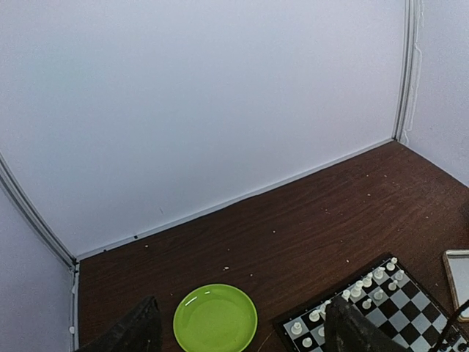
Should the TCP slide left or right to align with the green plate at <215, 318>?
left
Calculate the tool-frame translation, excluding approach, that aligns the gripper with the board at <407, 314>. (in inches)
right: 11.5 in, down: 10.2 in
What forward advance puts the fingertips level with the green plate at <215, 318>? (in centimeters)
20.0 cm
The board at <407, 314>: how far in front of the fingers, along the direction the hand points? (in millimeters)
141 mm
